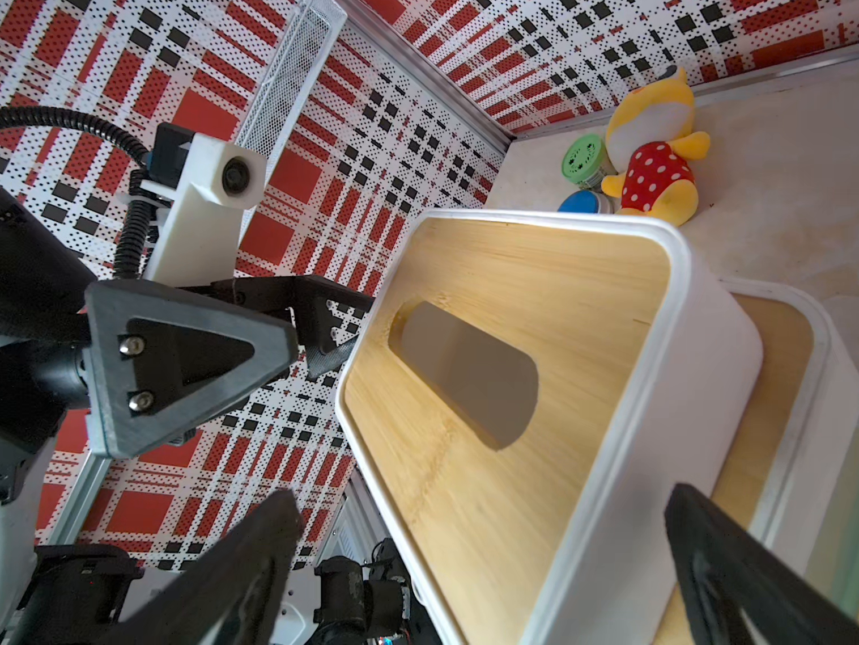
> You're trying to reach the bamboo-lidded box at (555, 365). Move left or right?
Right.
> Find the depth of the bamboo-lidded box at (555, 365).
Roughly 115 mm.
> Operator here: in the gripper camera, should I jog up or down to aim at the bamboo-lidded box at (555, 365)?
Up in the wrist-cam view.
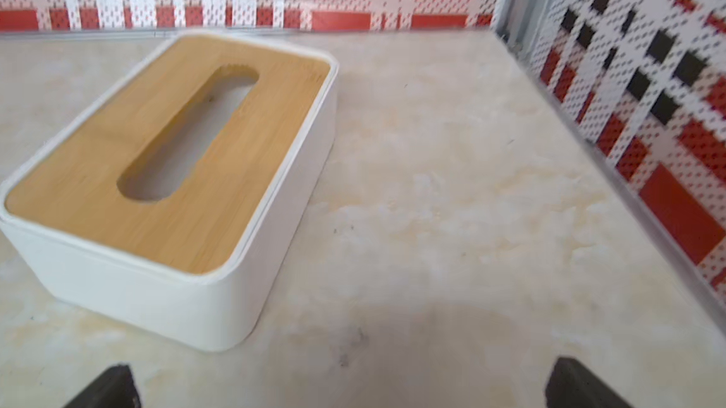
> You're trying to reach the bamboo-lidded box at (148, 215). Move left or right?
Left.
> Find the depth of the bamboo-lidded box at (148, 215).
Roughly 191 mm.
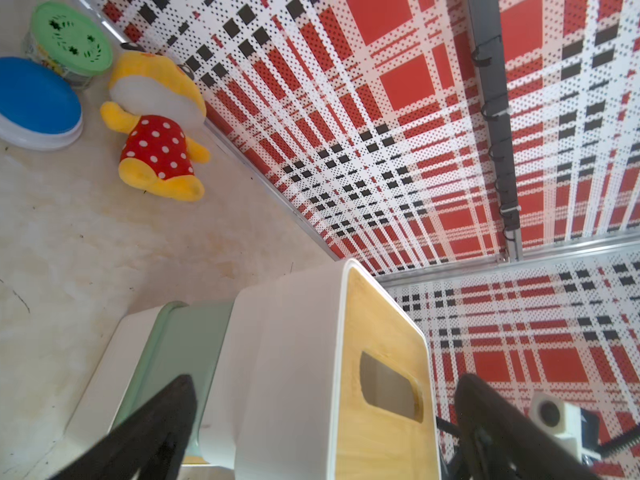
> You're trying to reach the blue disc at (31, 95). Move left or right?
Left.
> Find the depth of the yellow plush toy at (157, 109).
Roughly 359 mm.
